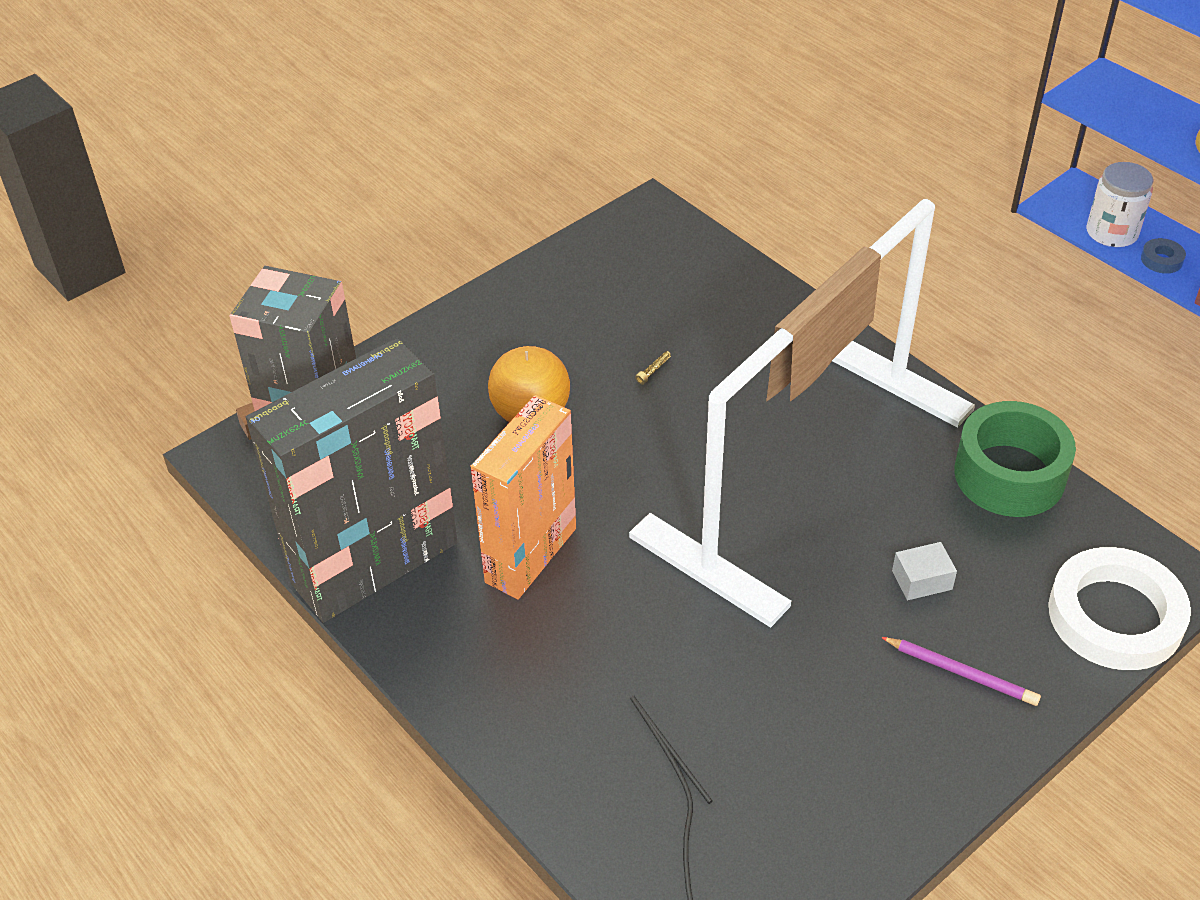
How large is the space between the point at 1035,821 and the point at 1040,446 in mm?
670

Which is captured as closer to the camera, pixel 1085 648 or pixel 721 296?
pixel 1085 648

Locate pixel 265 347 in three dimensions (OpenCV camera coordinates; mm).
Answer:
(-294, -90, 1361)

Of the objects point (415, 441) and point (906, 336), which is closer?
point (415, 441)

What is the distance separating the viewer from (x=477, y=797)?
1.25m

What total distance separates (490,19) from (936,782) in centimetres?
231.1

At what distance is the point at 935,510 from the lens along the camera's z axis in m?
1.44

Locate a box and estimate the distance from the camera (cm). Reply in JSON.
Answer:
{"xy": [525, 495], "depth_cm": 130.6}

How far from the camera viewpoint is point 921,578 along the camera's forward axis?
1.36 m

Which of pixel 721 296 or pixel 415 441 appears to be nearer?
pixel 415 441

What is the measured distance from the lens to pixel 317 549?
4.273 ft

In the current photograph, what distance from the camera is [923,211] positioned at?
137.5 cm

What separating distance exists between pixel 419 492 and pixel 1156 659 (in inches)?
25.43

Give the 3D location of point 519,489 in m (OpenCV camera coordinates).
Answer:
(-0.067, 0.033, 1.291)

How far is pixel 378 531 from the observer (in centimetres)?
134.1

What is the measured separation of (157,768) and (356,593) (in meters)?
0.79

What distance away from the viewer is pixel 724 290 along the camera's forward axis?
1655 millimetres

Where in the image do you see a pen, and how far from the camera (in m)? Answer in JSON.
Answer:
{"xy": [965, 671], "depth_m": 1.311}

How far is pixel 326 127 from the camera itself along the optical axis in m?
2.95
